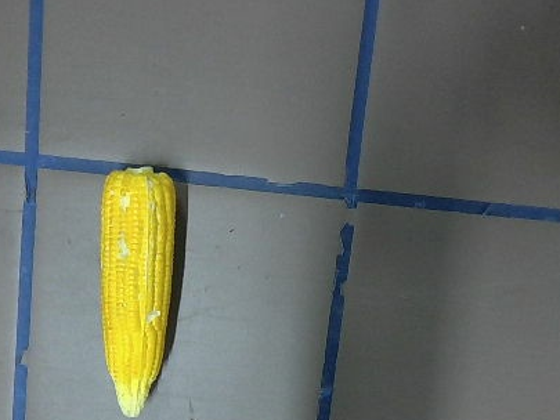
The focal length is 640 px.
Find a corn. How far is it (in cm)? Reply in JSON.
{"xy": [137, 195], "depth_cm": 44.1}
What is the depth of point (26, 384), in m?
0.507
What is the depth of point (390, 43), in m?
0.461
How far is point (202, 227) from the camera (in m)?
0.487
